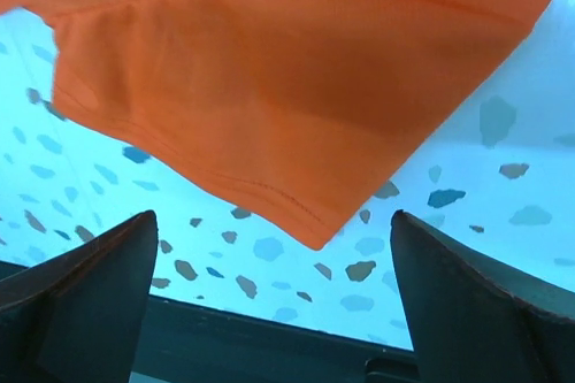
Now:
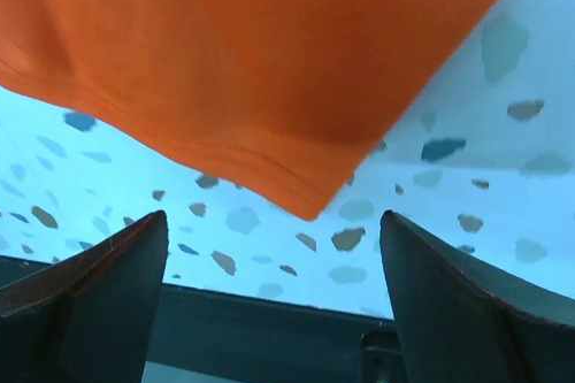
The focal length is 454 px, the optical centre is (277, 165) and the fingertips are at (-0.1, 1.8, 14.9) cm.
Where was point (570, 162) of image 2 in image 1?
[551, 215]
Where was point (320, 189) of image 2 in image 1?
[326, 222]
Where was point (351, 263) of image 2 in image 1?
[361, 293]
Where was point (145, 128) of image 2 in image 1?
[184, 161]
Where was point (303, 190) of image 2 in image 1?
[312, 223]
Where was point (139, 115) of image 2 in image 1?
[181, 150]
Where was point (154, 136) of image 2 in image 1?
[191, 169]
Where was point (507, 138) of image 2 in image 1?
[499, 192]
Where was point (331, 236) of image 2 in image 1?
[346, 267]
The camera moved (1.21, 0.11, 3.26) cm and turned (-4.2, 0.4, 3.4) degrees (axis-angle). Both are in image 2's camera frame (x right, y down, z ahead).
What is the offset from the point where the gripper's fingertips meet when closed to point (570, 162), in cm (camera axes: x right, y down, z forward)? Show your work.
Match in image 1: (551, 215)
Lens distortion: small
Without the rotation = (551, 215) rotated by (4.2, -0.4, -3.4) degrees = (547, 165)
Parallax in x = 547 - 570 = -23 px
Pixels from centre = 547 - 277 = 270 px
Depth = (focal length * move right - pixels from centre * move ahead) / parallax = (454 * 1.21 - 270 * 3.26) / (-23) = (549.34 - 880.2) / (-23) = -330.86 / (-23) = 14.4 cm
Right of the camera = (x - centre x) * depth / focal length = (570 - 277) * 14.4 / 454 = 9.3 cm
Down from the camera = (y - centre y) * depth / focal length = (162 - 165) * 14.4 / 454 = -0.1 cm
From the fingertips = (right, down, depth) - fingertips = (9.3, -0.1, 14.4) - (-0.1, 1.8, 14.9) = (9.4, -1.9, -0.5) cm
Is that point where the fingertips would close? no
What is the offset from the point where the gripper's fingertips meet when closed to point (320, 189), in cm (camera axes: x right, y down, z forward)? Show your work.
Match in image 1: (326, 222)
Lens distortion: small
Without the rotation = (326, 222) rotated by (4.2, -0.4, -3.4) degrees = (325, 186)
Parallax in x = 325 - 320 = 5 px, too small to triangulate
Estimated depth ~ 18.2 cm
Right of the camera = (x - centre x) * depth / focal length = (320 - 277) * 18.2 / 454 = 1.7 cm
Down from the camera = (y - centre y) * depth / focal length = (189 - 165) * 18.2 / 454 = 1.0 cm
From the fingertips = (right, down, depth) - fingertips = (1.7, 1.0, 18.2) - (-0.1, 1.8, 14.9) = (1.8, -0.8, 3.3) cm
Is that point where the fingertips would close? no
